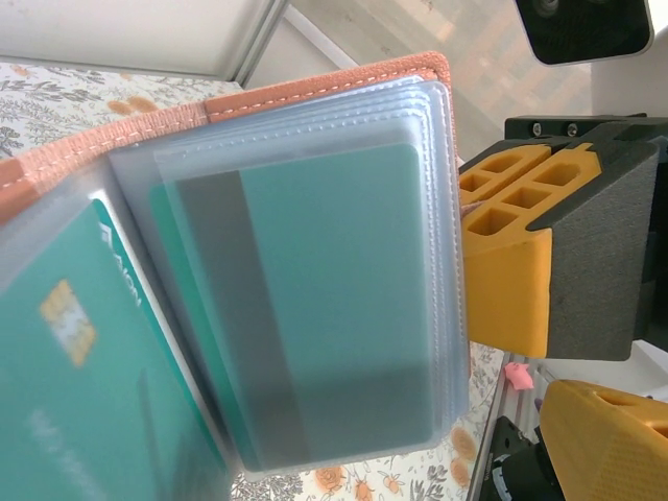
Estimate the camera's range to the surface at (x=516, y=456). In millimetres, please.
The camera is 457 millimeters from the surface at (x=516, y=456).

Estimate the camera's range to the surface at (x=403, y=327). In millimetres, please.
The camera is 88 millimeters from the surface at (x=403, y=327).

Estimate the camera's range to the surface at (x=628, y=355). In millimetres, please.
The camera is 115 millimeters from the surface at (x=628, y=355).

